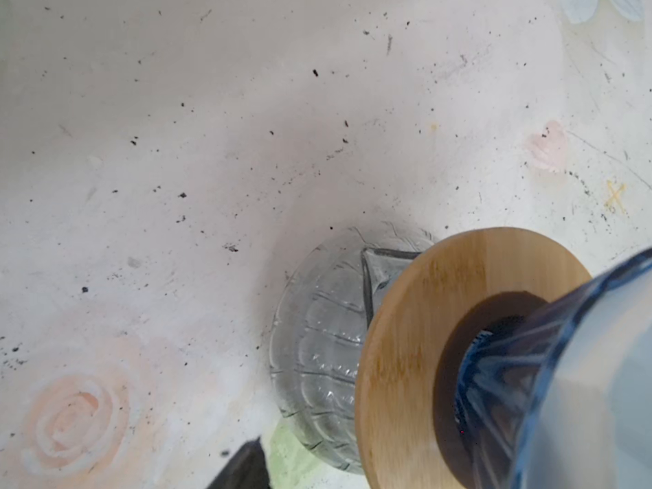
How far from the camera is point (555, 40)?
0.943 ft

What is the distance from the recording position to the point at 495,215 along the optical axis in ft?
0.888

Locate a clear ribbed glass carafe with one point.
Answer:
[314, 351]

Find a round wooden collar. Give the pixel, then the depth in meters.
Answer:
[409,380], 0.134 meters

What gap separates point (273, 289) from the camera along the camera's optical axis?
0.770 feet

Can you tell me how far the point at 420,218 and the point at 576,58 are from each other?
0.546 feet

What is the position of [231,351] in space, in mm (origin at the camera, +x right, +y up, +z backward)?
(-41, -45, -230)

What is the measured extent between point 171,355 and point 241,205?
69mm

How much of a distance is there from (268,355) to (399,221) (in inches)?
3.62

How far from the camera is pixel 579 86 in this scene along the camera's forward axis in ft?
0.958

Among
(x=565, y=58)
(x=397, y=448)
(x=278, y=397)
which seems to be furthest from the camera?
(x=565, y=58)

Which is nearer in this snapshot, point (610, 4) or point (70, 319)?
point (70, 319)

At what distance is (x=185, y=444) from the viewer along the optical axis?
0.224m

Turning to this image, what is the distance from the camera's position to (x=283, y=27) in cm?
23.9

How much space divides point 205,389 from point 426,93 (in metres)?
0.183

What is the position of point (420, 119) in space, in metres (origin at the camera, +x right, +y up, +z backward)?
(0.055, 0.068, -0.258)

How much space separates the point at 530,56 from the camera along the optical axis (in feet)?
0.922

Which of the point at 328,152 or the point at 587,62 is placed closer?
the point at 328,152

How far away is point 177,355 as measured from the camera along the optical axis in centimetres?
22.4

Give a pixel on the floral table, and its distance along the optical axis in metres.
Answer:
[51, 165], 0.213 metres
